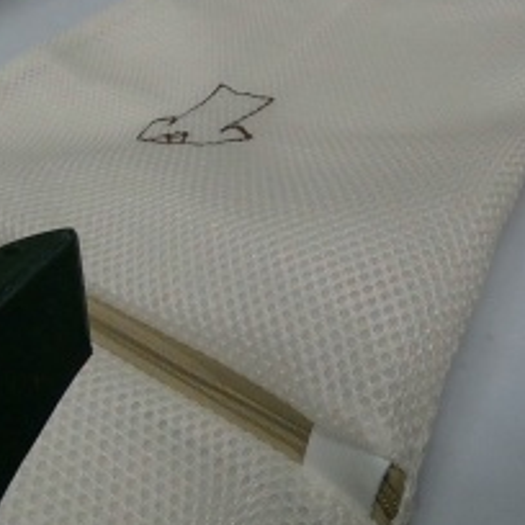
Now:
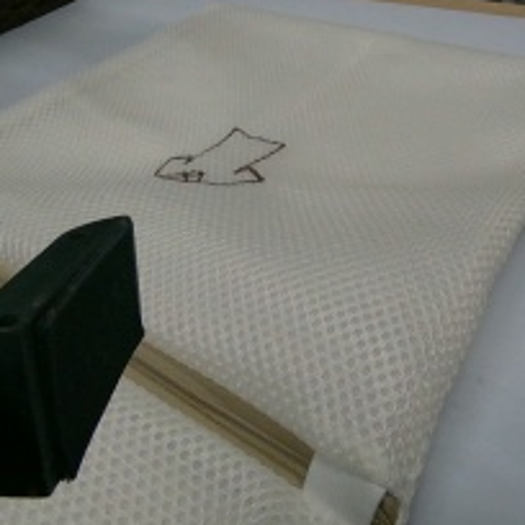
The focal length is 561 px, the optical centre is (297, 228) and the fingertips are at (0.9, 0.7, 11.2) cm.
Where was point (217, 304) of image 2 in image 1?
[203, 272]
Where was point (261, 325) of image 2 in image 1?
[250, 292]
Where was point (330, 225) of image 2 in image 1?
[323, 180]
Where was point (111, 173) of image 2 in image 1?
[92, 140]
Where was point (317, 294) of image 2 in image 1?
[310, 255]
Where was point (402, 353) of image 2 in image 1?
[403, 314]
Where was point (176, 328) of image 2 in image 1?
[161, 299]
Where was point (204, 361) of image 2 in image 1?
[192, 333]
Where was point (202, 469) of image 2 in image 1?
[195, 447]
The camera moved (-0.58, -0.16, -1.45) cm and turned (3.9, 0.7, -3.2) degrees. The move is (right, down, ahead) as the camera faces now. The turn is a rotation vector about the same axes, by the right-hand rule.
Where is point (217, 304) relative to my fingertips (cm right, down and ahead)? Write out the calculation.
Match in image 1: (203, 272)
Lens distortion: small
With the camera's turn undone = (203, 272) rotated by (-3.9, -0.7, 3.2) degrees = (192, 305)
Disparity in x = 192 - 217 = -25 px
Pixels from centre = 192 - 297 = -105 px
Depth = (focal length · move right - pixels from centre · move ahead) / disparity = (561 · (-0.58) - (-105) · (-1.45)) / (-25) = (-325.38 - 152.25) / (-25) = -477.63 / (-25) = 19.1 cm
Right of the camera = (x - centre x) · depth / focal length = (217 - 297) · 19.1 / 561 = -2.7 cm
Down from the camera = (y - centre y) · depth / focal length = (304 - 228) · 19.1 / 561 = 2.6 cm
Offset = (right, down, depth) - fingertips = (-2.7, 2.6, 19.1) - (0.9, 0.7, 11.2) = (-3.6, 1.9, 7.9) cm
If I closed now, would that point be between the fingertips? no
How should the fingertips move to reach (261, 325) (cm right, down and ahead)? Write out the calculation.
Match in image 1: (250, 292)
Lens distortion: small
With the camera's turn undone = (250, 292) rotated by (-3.9, -0.7, 3.2) degrees = (238, 328)
Disparity in x = 238 - 261 = -23 px
Pixels from centre = 238 - 297 = -59 px
Depth = (focal length · move right - pixels from centre · move ahead) / disparity = (561 · (-0.58) - (-59) · (-1.45)) / (-23) = (-325.38 - 85.55) / (-23) = -410.93 / (-23) = 17.9 cm
Right of the camera = (x - centre x) · depth / focal length = (261 - 297) · 17.9 / 561 = -1.1 cm
Down from the camera = (y - centre y) · depth / focal length = (325 - 228) · 17.9 / 561 = 3.1 cm
Offset = (right, down, depth) - fingertips = (-1.1, 3.1, 17.9) - (0.9, 0.7, 11.2) = (-2.0, 2.4, 6.7) cm
If I closed now, would that point be between the fingertips? no
